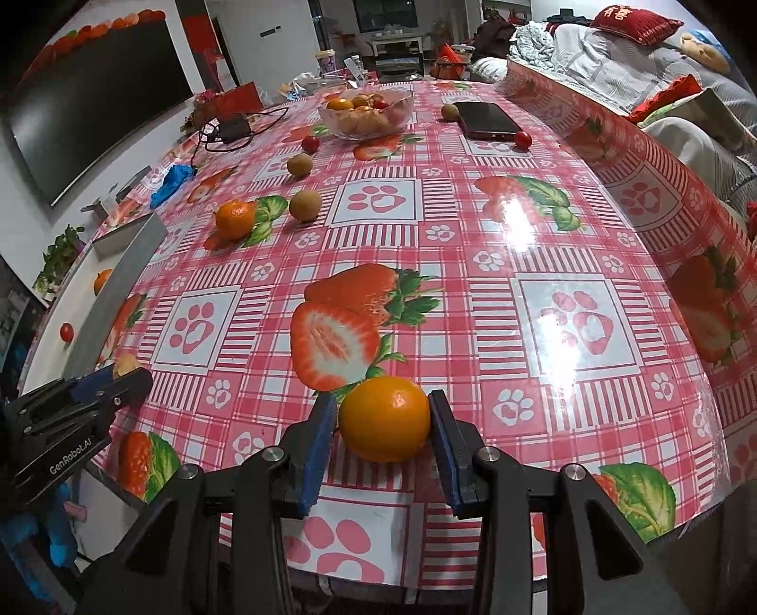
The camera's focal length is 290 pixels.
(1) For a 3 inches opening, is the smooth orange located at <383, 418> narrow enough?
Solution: Yes.
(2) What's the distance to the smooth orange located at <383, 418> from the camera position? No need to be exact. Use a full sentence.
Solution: The depth of the smooth orange located at <383, 418> is 0.10 metres.
